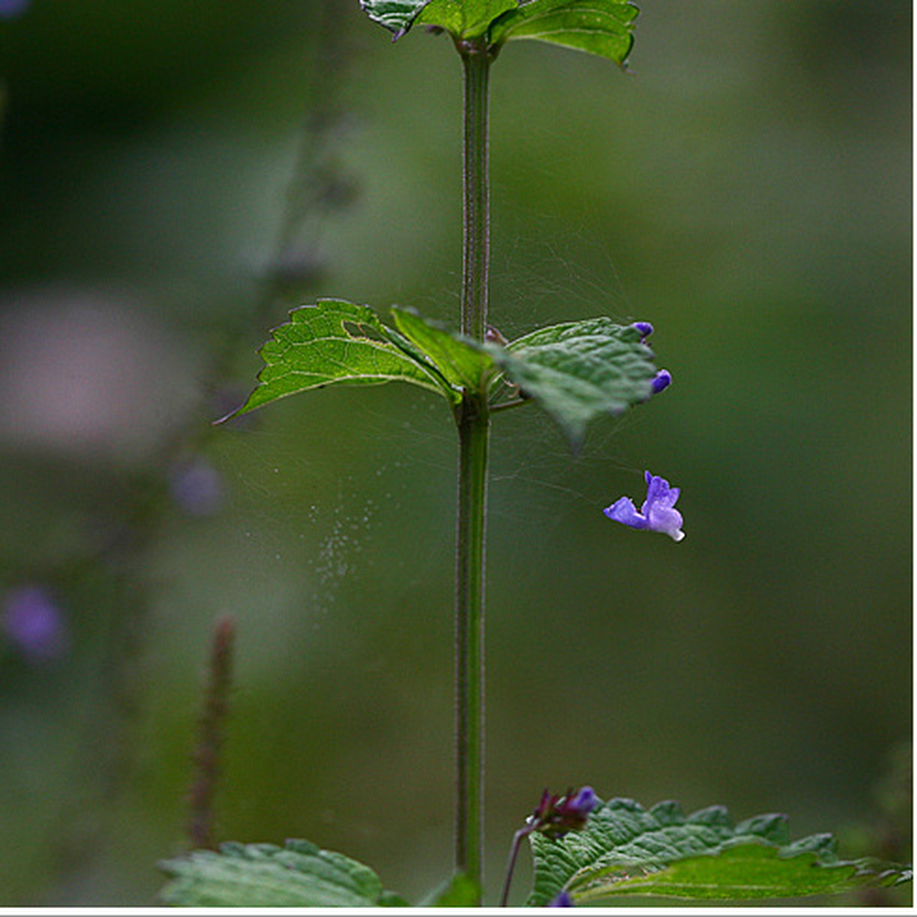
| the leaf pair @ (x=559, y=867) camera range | 37.6 centimeters |
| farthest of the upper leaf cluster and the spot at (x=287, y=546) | The spot at (x=287, y=546) |
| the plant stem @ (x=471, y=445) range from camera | 35.3 centimeters |
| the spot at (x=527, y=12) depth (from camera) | 34.7 centimeters |
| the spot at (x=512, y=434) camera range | 39.3 centimeters |
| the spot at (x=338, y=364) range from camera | 36.0 centimeters |
